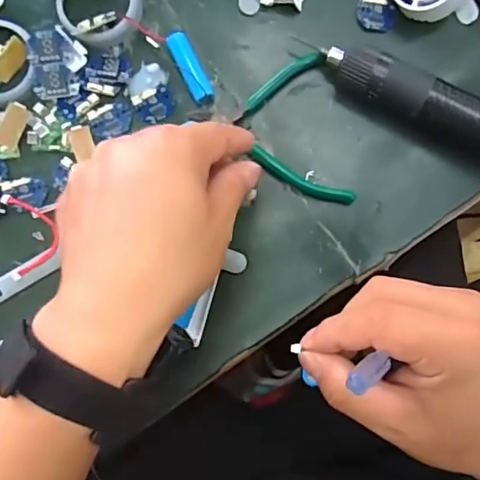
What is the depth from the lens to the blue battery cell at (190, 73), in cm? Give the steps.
Edge pixels: (173, 33), (208, 103)
True span across the line of sight ≈ 5.6 cm
Apparent span = √((208 - 173)² + (103 - 33)²) = 78 px
Focal length ≈ 530 px
Depth = focal length · true span / apparent span = 530 · 5.6 / 78 = 38.1 cm
